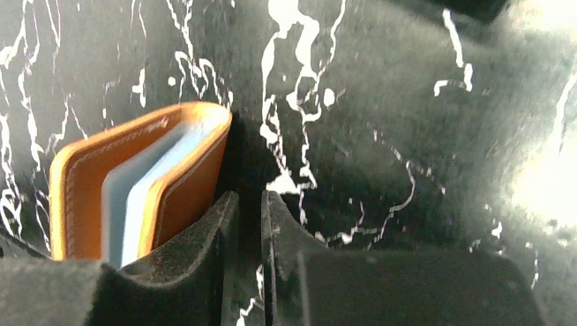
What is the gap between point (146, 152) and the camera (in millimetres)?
123

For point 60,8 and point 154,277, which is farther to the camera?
point 60,8

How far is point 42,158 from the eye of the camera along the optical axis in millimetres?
224

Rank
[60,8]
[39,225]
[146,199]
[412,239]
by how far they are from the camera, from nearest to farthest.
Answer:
[146,199] → [412,239] → [60,8] → [39,225]

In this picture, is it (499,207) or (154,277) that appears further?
(499,207)

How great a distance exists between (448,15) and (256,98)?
0.070 meters

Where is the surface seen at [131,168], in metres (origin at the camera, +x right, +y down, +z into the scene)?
(-0.049, 0.002, 0.116)

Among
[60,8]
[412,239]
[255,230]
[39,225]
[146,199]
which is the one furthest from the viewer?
[39,225]

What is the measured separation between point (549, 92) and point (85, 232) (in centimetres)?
13.6

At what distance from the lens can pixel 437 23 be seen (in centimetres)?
11.2

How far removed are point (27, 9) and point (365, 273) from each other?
0.789ft

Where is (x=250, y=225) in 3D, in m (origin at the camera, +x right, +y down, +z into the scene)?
(-0.017, 0.027, 0.162)

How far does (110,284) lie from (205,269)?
46 mm

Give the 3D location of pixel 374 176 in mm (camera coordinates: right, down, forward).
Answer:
(29, 5, 132)

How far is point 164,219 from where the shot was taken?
10.9 cm

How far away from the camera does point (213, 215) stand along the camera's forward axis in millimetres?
114

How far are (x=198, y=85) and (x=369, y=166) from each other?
77 millimetres

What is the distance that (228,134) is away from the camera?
15.6 centimetres

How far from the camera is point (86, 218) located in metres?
0.109

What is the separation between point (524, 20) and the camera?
10.3 centimetres

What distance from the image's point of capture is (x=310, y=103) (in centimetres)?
13.6

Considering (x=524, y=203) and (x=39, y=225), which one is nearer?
(x=524, y=203)

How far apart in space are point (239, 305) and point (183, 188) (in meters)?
0.084
